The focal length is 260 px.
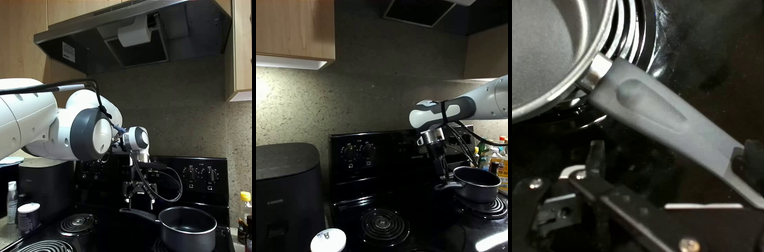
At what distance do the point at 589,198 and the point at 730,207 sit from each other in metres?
0.054

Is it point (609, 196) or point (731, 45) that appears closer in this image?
point (609, 196)

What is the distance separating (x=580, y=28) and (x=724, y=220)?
0.213 metres

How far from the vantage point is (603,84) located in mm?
174

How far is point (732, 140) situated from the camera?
186 millimetres

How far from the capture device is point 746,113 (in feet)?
0.970

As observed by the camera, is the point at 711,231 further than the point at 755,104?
No

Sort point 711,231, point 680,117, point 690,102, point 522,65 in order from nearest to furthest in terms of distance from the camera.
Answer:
1. point 711,231
2. point 680,117
3. point 522,65
4. point 690,102

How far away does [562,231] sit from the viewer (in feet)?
0.783

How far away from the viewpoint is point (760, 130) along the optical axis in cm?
29.9

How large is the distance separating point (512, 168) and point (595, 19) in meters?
0.158

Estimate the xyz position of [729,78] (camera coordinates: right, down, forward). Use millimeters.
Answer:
(102, -53, 293)

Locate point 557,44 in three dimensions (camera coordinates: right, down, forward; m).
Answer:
(-0.075, -0.075, 0.234)

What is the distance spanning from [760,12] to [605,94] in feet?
0.784

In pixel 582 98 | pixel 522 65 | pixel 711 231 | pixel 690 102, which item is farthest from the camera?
pixel 690 102

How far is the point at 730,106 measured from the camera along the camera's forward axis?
29.1 cm

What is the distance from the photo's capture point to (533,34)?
0.754ft

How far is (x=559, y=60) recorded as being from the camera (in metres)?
0.234

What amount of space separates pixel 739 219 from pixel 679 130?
0.092 metres

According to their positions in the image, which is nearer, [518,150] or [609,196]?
[609,196]

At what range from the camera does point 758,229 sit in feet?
0.269

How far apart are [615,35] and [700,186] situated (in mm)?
181

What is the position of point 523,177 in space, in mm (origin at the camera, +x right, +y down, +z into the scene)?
(-106, 48, 235)
